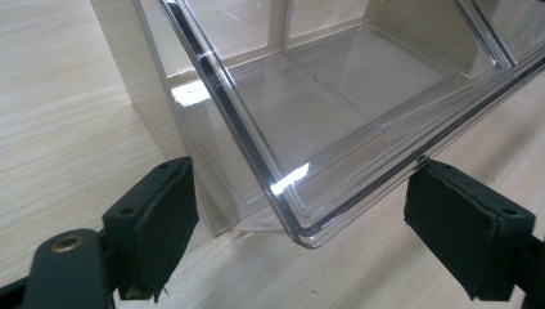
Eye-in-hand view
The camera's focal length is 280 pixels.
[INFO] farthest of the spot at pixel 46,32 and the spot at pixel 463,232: the spot at pixel 46,32
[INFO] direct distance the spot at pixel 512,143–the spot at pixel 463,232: 7.5in
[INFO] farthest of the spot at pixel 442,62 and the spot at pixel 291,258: the spot at pixel 442,62
